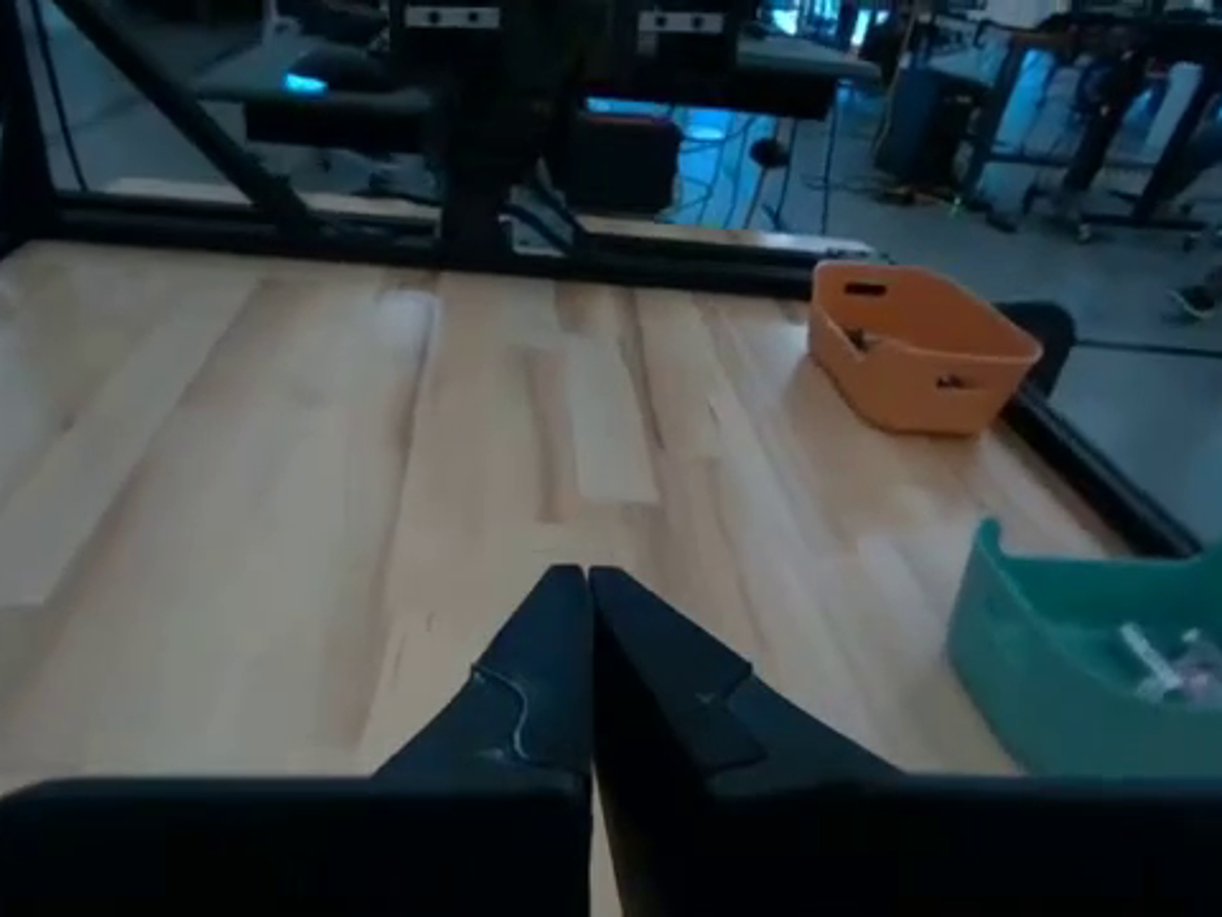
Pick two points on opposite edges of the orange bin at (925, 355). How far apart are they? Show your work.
True span ≈ 13.8 cm
Edges: (811, 341), (1034, 362)
Span in the image = √((1034 − 811)² + (362 − 341)²) = 224 px
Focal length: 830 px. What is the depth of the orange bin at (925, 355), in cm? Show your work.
Depth = focal length × true span ÷ span in the image = 830 × 13.8 ÷ 224 = 51.1 cm
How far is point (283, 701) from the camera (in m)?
0.31
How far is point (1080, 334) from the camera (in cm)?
297.5
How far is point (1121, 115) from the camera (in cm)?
400.2
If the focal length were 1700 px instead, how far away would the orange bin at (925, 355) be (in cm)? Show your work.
Depth = focal length × true span ÷ span in the image = 1700 × 13.8 ÷ 224 = 104.7 cm
